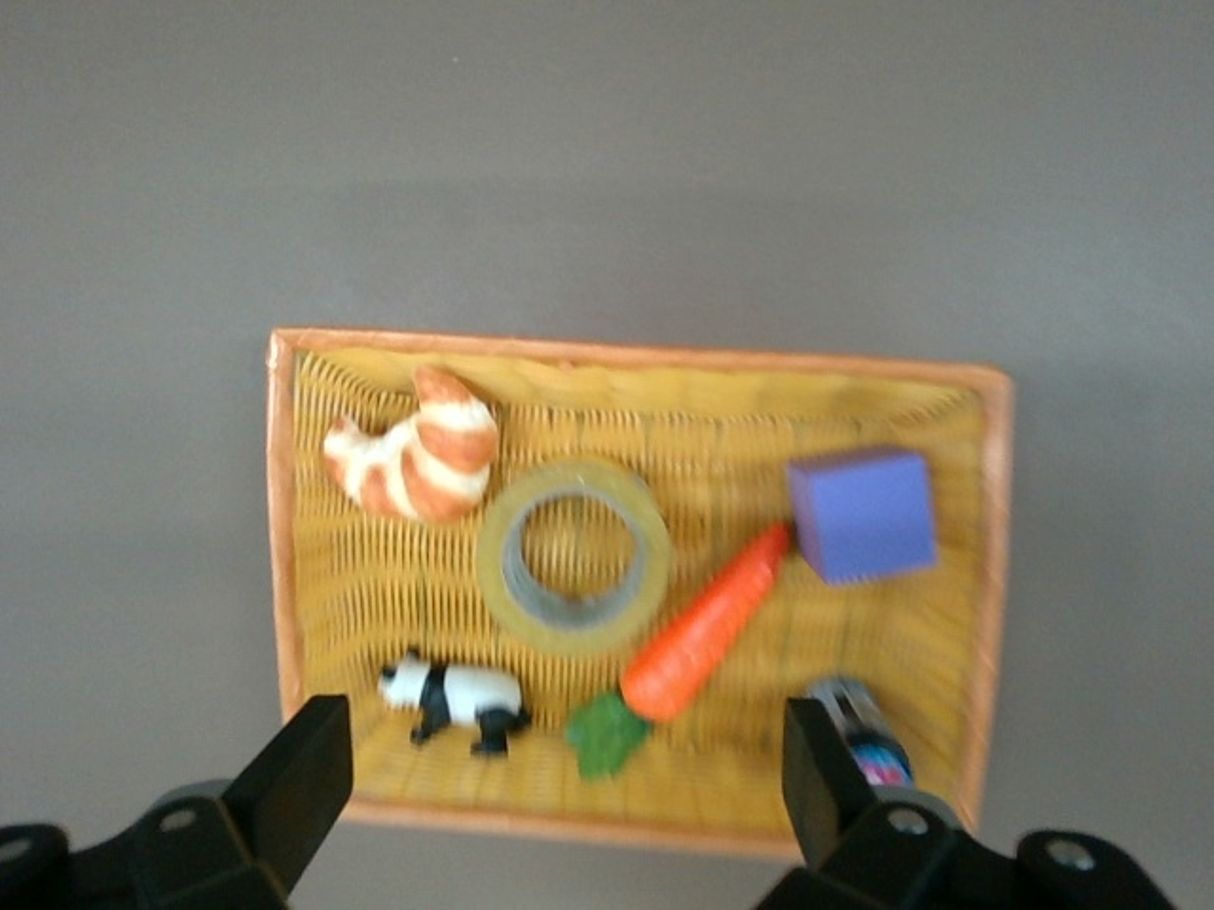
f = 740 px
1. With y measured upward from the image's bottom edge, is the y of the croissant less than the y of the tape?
no
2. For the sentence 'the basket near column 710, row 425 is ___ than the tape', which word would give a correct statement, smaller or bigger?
bigger
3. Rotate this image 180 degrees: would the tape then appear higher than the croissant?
yes
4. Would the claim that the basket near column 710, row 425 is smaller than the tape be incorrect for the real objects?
yes
